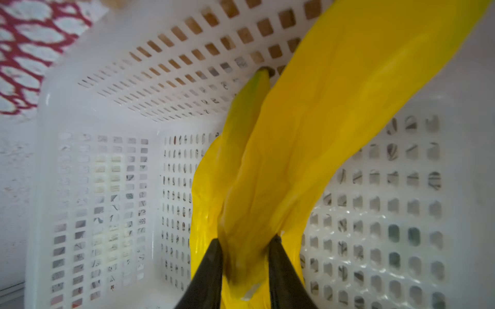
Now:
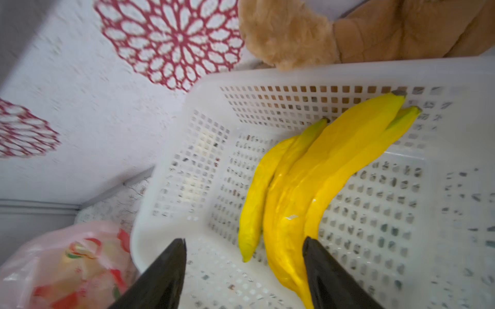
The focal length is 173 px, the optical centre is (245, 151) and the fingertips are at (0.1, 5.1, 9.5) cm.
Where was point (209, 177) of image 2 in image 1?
[139, 216]
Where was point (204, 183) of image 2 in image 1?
[132, 227]
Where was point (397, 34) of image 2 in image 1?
out of view
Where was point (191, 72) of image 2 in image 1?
[21, 74]
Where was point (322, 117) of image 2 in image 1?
[259, 70]
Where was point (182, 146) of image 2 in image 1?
[68, 194]
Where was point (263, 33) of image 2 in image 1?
out of view
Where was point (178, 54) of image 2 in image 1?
out of view
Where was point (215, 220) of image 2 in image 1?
[166, 268]
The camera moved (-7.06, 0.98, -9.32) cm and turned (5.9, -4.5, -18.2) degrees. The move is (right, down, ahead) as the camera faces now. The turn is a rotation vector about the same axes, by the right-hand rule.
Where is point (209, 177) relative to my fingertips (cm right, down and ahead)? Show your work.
In image 1: (139, 216)
Lens distortion: small
Corrected for the turn = (139, 216) rotated by (-5.9, 4.5, 18.2) degrees = (136, 199)
Shift in x = 136 - 209 = -73 px
Pixels from centre = 136 - 245 = -109 px
Depth = (focal length * move right - pixels from centre * move ahead) / shift = (173 * (-7.06) - (-109) * (-9.32)) / (-73) = (-1221.38 - 1015.88) / (-73) = -2237.26 / (-73) = 30.6 cm
Right of the camera ~ -6.4 cm
Down from the camera ~ 4.4 cm
From the fingertips = (right, down, depth) - fingertips = (-6.4, 4.4, 30.6) - (0.1, 5.1, 9.5) = (-6.5, -0.7, 21.1) cm
Between the fingers? no
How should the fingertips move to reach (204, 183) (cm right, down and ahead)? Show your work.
In image 1: (132, 227)
Lens distortion: small
Corrected for the turn = (132, 227) rotated by (-5.9, 4.5, 18.2) degrees = (126, 207)
Shift in x = 126 - 204 = -78 px
Pixels from centre = 126 - 245 = -119 px
Depth = (focal length * move right - pixels from centre * move ahead) / shift = (173 * (-7.06) - (-119) * (-9.32)) / (-78) = (-1221.38 - 1109.08) / (-78) = -2330.46 / (-78) = 29.9 cm
Right of the camera ~ -7.2 cm
Down from the camera ~ 5.1 cm
From the fingertips = (right, down, depth) - fingertips = (-7.2, 5.1, 29.9) - (0.1, 5.1, 9.5) = (-7.3, 0.0, 20.4) cm
Between the fingers? no
